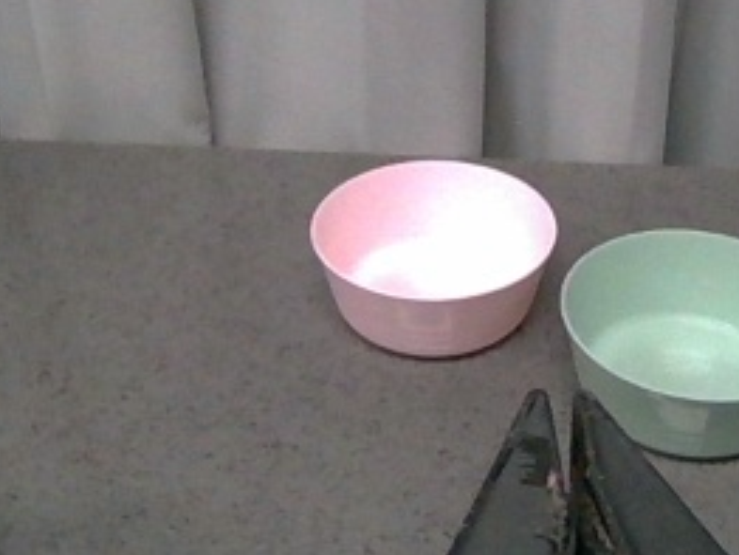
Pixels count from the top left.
How far off is the surface at 32,133 from whoever took this picture? Give it in inches. -> 29.0 inches
Which of the surface at 359,119 or the surface at 644,359 is the shorter distance from the camera? -> The surface at 644,359
I want to know how far the surface at 393,449 is from the camera. Give it in inches. -> 19.4 inches
Guess how far the surface at 475,80 is from the lens. Give it in inches. -> 26.8 inches
What is the distance between the camera and the surface at 737,226? Give it in inches. -> 24.6 inches
Along the viewing direction, how far away is the surface at 43,207? Give it in inches. -> 26.2 inches
